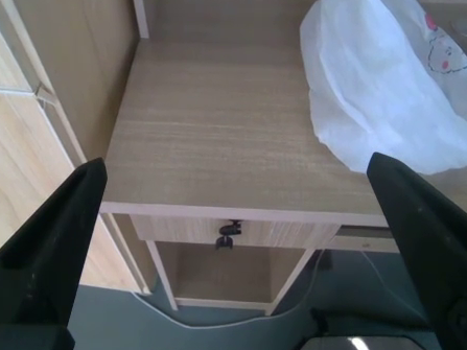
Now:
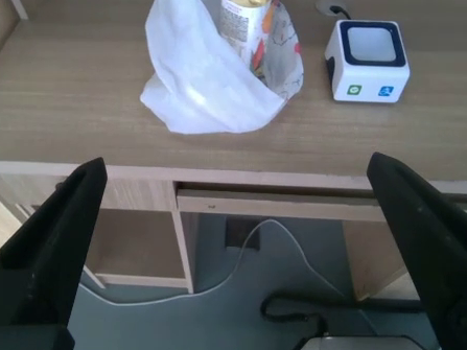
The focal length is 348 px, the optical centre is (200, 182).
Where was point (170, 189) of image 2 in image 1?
[335, 230]
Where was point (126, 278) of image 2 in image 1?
[207, 302]
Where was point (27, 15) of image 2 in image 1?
[149, 34]
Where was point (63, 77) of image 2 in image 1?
[209, 106]
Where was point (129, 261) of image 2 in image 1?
[209, 285]
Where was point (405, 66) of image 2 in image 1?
out of view
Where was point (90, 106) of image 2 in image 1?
[250, 139]
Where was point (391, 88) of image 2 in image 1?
out of view
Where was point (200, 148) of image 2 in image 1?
hidden
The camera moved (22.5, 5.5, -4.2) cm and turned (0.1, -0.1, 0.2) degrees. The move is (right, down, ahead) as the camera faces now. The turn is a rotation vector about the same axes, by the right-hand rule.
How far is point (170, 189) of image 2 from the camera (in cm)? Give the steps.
Same point in image 1: (335, 230)
Lens distortion: small
Corrected for the turn = (335, 230) rotated by (-0.1, 0.1, -0.2) degrees = (336, 230)
Shift in x = 336 − 170 = 166 px
Pixels from centre = 336 − 200 = 136 px
Depth = (focal length × move right − pixels from centre × move ahead) / shift = (348 × 22.5 − 136 × (-4.2)) / 166 = (7830 − (-571.2)) / 166 = 8401.2 / 166 = 50.6 cm
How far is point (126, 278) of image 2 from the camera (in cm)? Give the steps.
Same point in image 1: (207, 302)
Lens distortion: small
Corrected for the turn = (207, 302) rotated by (-0.1, 0.1, -0.2) degrees = (208, 303)
Shift in x = 208 − 126 = 82 px
Pixels from centre = 208 − 200 = 8 px
Depth = (focal length × move right − pixels from centre × move ahead) / shift = (348 × 22.5 − 8 × (-4.2)) / 82 = (7830 − (-33.6)) / 82 = 7863.6 / 82 = 95.9 cm
